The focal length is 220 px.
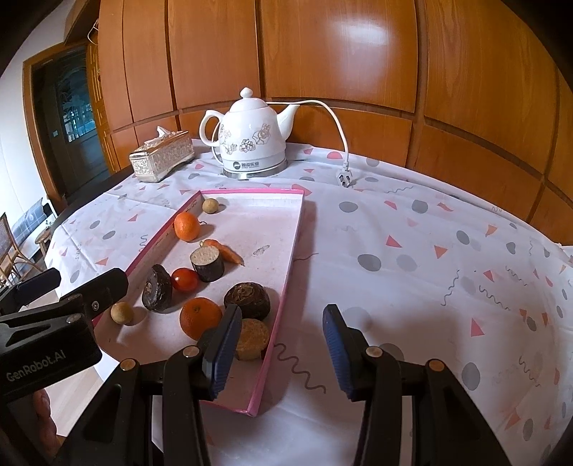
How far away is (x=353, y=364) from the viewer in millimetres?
71

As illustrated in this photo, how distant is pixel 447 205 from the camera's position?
35.7 centimetres

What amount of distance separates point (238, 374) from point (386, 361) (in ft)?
0.434

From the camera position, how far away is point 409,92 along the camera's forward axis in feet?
1.024

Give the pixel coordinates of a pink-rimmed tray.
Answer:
[282,280]

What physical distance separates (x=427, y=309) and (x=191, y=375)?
0.235 meters

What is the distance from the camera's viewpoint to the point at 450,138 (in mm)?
327

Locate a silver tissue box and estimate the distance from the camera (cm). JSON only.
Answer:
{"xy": [162, 156], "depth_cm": 49.0}

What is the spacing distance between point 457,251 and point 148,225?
52.4cm

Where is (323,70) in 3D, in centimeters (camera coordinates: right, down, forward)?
(9.4, -40.5, 36.7)

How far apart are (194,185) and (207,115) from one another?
0.169m

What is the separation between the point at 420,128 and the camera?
35.7 centimetres

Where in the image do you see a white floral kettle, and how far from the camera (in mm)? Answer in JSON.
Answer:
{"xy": [251, 138], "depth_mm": 394}

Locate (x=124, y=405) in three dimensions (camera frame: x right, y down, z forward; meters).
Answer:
(-0.049, 0.048, 0.042)

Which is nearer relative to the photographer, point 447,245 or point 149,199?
point 447,245

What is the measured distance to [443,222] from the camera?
309 millimetres

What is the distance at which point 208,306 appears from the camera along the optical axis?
0.178m

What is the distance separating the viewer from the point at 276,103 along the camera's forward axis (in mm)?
472

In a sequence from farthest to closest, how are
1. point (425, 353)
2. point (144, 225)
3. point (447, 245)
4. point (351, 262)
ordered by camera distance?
point (144, 225)
point (447, 245)
point (351, 262)
point (425, 353)

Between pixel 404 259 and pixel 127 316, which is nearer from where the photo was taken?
pixel 127 316

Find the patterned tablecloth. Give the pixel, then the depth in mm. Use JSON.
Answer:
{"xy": [430, 251], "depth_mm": 269}
